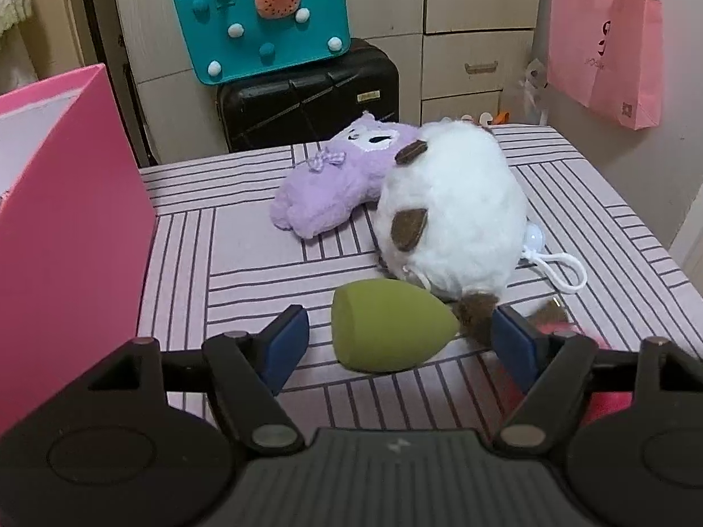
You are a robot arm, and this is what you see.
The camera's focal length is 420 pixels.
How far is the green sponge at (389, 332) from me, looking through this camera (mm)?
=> Estimated at 163 mm.
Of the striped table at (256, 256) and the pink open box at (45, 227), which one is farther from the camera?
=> The striped table is more distant.
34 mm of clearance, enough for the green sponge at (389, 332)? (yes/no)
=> No
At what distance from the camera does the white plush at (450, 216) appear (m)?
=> I'd estimate 0.173 m.
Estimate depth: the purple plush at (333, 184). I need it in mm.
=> 225 mm or so.
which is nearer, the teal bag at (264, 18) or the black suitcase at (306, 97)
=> That would be the teal bag.
